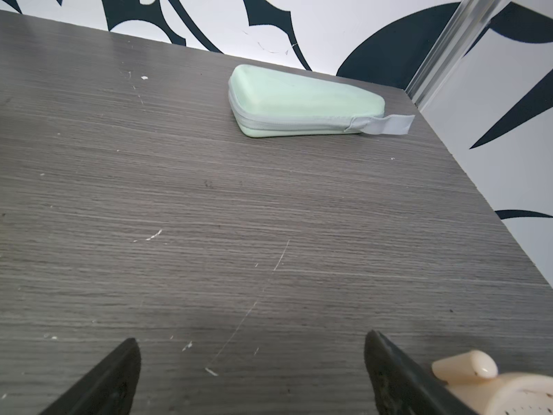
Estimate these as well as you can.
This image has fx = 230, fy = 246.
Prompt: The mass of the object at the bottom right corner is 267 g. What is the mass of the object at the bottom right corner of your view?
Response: Its mass is 267 g.

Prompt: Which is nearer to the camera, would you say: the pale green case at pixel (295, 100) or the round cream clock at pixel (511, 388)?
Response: the round cream clock

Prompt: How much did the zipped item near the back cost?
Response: I can't tell its price.

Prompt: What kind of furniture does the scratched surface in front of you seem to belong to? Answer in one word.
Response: Table

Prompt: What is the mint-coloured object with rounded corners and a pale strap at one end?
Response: It looks like a small zip-up case.

